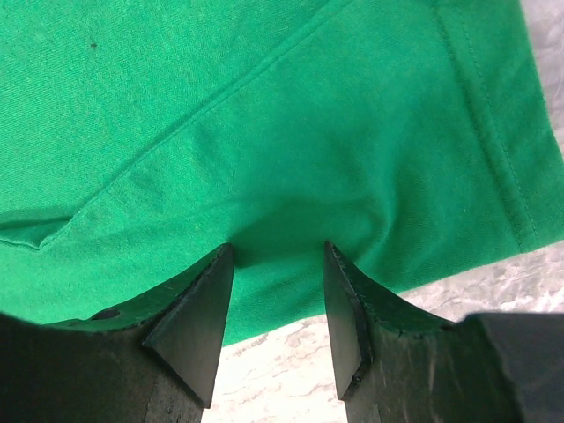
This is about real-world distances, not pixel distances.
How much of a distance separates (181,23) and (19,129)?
0.079 m

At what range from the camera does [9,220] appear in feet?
0.500

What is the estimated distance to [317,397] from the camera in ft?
0.639

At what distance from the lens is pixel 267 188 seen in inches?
5.41

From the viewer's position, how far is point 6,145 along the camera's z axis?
0.139 metres

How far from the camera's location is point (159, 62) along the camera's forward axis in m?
0.121

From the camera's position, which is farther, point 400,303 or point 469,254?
point 469,254

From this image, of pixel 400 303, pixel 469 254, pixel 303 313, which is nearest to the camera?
pixel 400 303

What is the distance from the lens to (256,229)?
0.147 meters

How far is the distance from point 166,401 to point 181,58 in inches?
4.13

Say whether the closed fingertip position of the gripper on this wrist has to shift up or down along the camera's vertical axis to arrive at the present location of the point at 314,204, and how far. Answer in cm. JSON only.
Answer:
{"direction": "up", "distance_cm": 2.1}

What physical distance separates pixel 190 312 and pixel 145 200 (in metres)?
0.070

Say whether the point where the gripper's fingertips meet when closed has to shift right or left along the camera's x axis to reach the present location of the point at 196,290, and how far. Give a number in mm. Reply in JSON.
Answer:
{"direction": "left", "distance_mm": 20}

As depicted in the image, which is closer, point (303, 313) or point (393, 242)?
point (393, 242)

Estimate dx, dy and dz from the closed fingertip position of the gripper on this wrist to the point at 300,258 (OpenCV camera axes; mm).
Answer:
(10, 3, 2)

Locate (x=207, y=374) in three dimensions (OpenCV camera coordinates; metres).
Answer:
(-0.025, 0.051, 0.107)

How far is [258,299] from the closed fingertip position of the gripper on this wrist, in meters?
0.028

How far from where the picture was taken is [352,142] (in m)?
0.127

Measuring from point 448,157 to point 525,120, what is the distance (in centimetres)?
2.7

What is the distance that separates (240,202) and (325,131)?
4.4cm

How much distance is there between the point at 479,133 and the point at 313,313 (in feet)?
0.342

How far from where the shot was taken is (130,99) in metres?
0.127

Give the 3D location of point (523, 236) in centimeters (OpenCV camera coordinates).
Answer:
(9.4, 1.1, 13.8)

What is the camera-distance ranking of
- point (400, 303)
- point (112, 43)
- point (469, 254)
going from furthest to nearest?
point (469, 254) > point (112, 43) > point (400, 303)

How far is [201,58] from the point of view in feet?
0.391

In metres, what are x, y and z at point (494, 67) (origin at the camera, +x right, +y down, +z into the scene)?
(0.068, -0.047, 0.112)
